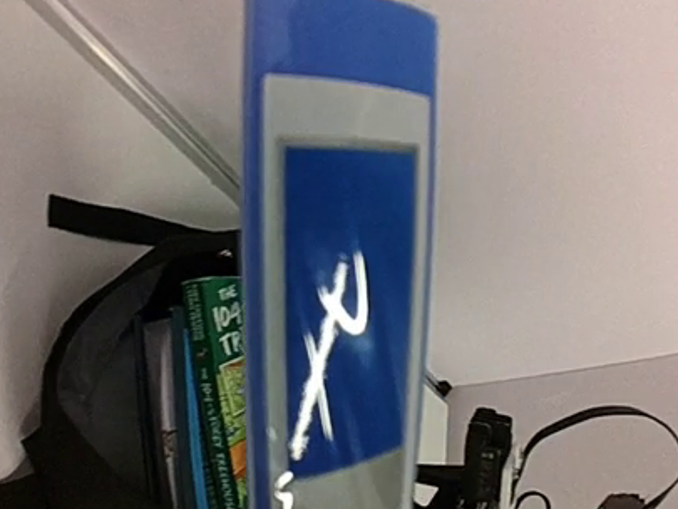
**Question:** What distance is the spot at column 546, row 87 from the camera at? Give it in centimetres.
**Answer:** approx. 47.8 centimetres

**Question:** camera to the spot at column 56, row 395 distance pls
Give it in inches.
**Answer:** approx. 11.3 inches

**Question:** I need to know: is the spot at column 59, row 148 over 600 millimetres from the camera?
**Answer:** no

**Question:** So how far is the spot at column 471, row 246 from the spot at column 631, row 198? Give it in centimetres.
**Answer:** approx. 20.5 centimetres

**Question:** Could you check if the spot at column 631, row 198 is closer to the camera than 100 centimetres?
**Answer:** yes

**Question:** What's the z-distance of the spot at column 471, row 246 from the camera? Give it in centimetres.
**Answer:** approx. 68.6 centimetres

